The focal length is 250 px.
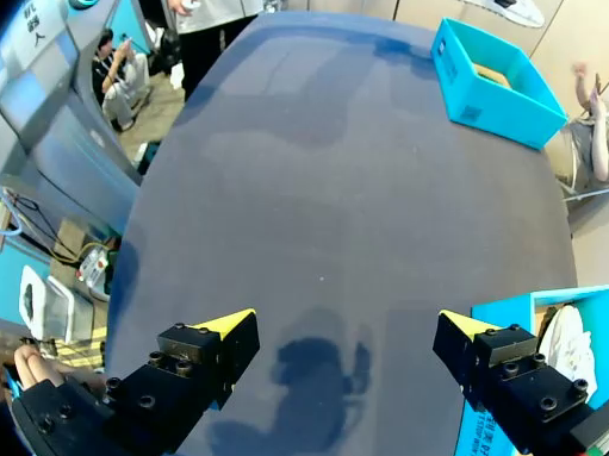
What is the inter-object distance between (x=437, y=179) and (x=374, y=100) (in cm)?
23.1

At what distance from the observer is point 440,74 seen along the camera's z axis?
0.511m

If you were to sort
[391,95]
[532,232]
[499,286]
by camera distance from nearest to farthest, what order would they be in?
[499,286]
[532,232]
[391,95]

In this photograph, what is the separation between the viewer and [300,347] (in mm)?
328

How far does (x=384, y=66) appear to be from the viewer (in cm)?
54.6

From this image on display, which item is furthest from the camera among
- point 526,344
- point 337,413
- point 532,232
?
point 532,232

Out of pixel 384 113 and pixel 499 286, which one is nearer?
pixel 499 286

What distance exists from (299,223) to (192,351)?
331 millimetres

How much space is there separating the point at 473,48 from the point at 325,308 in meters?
0.871

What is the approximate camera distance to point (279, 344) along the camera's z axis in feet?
1.085

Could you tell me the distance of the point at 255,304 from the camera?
0.354m

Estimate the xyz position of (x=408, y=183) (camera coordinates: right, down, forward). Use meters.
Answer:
(0.180, -0.078, 0.409)

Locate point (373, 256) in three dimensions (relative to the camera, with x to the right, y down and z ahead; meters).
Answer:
(0.103, 0.044, 0.367)

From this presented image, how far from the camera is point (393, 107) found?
18.91 inches

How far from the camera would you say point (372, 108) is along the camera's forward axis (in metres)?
0.481

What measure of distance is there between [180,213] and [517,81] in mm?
990

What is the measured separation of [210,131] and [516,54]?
37.39 inches

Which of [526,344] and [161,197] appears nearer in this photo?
[526,344]

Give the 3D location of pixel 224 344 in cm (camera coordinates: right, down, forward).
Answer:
(-3.1, 4.3, 8.3)

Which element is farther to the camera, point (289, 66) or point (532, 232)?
point (289, 66)

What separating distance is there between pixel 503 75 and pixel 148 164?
1517mm

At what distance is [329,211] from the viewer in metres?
0.399

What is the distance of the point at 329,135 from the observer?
17.99 inches
